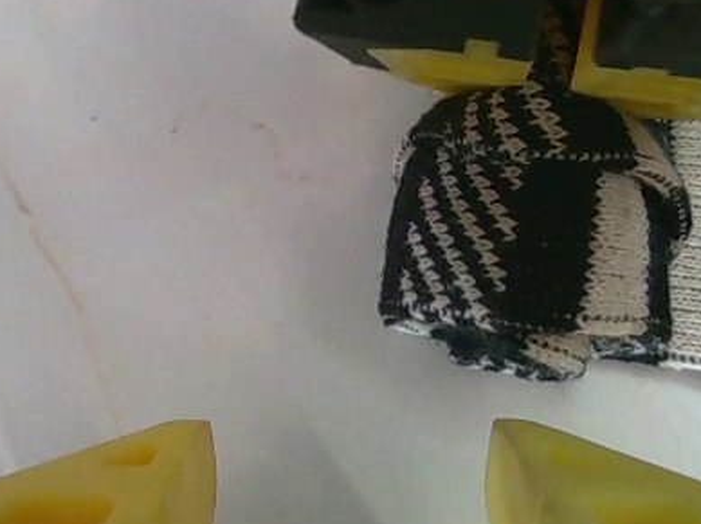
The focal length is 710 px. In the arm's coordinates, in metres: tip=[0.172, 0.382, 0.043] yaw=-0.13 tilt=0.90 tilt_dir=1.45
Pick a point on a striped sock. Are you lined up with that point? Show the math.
Striped sock: pixel (581, 242)
Spot straight below the gripper: (352, 475)
Offset right in the picture ≈ 0.034 m
Offset up in the picture ≈ 0.031 m
Picture right, in the arm's axes = (cos(yaw), sin(yaw)) = (cos(-0.13), sin(-0.13)) = (0.992, -0.130)
Picture up, in the arm's axes = (-sin(yaw), cos(yaw)) = (0.130, 0.992)
Move = offset right × picture right + offset up × picture up = 0.034 × (0.992, -0.130) + 0.031 × (0.130, 0.992) = (0.038, 0.026) m
Target = tip + move = (0.172, 0.382) + (0.038, 0.026) = (0.210, 0.408) m
Distance to move = √(0.038² + 0.026²) = 0.046 m
Lined up (within 0.02 m)? 0.046 ≥ 0.02, so no
